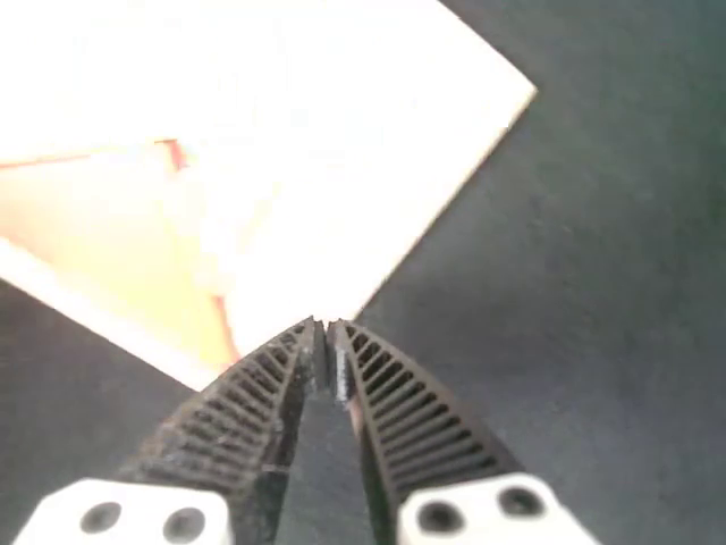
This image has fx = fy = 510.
What is the Euclidean distance between the spot at (294, 174) and the spot at (537, 47)? [m] Number only.
0.070
Compute the depth of the spot at (537, 47) in camera coordinates. [m] Number only.
0.130
Looking at this photo, is the spot at (703, 26) farther from the camera than the spot at (689, 380)?
No
How far does the camera sit from the spot at (457, 355)? [m] Number only.
0.159
distance camera the spot at (294, 174)
[m] Number only.
0.142
From this vantage point, how far off is the spot at (371, 83)? [m] Number only.
0.132
How far off is the spot at (89, 522) from whoever took this picture? [m] Number only.
0.073
Could you work out the distance between the spot at (703, 26) and the spot at (689, 380)? [m] Number only.
0.105
